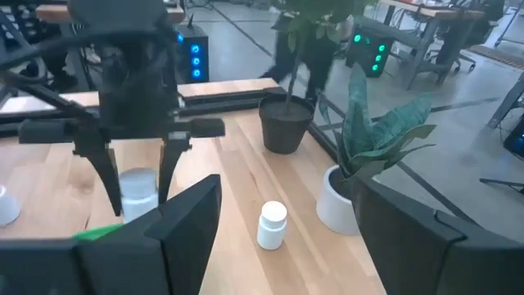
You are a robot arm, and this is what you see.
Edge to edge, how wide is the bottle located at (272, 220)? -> The bottle located at (272, 220): about 4 cm.
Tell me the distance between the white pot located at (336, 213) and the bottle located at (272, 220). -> About 12 cm.
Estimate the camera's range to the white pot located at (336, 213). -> Roughly 43 cm from the viewpoint.
